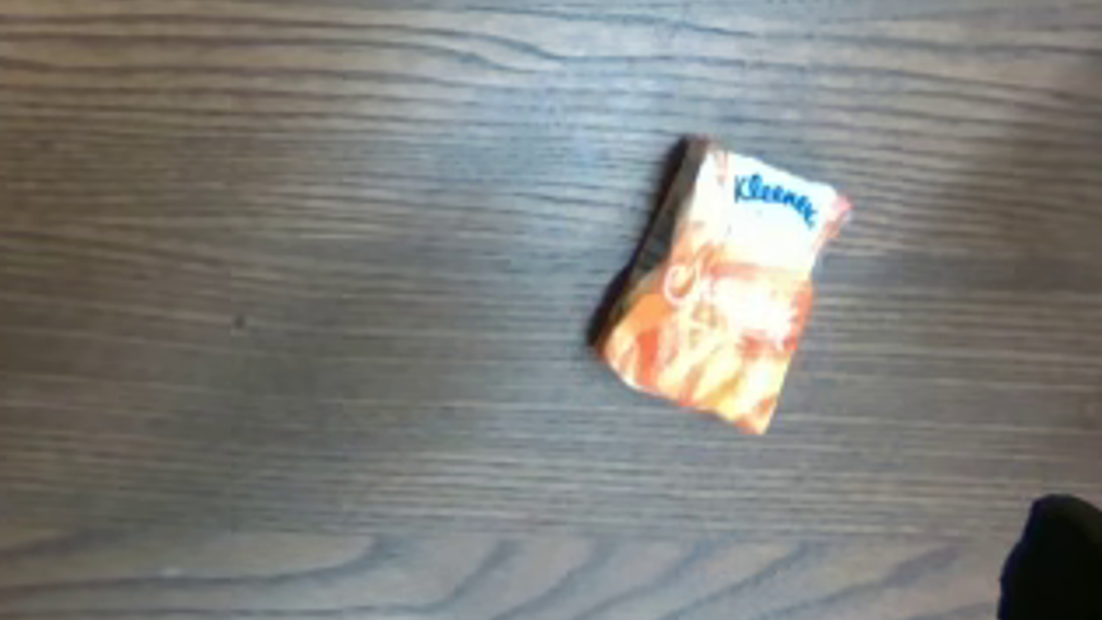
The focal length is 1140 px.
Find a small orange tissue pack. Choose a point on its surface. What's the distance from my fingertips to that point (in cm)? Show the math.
Where the fingertips would meet: at (447, 546), depth ≈ 9.5 cm
Small orange tissue pack: at (715, 302), depth ≈ 32.4 cm
Forward = object depth - fingertip depth = 32.4 - 9.5 = 22.9 cm
Right of the fingertips ≈ 7.4 cm
Down from the fingertips ≈ 1.2 cm
Total distance = sqrt(forward^2 + right^2 + down^2) = sqrt(22.9^2 + 7.4^2 + 1.2^2) = 24.1 cm
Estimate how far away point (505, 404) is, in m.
0.353
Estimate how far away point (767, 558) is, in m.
0.357
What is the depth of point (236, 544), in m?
0.350
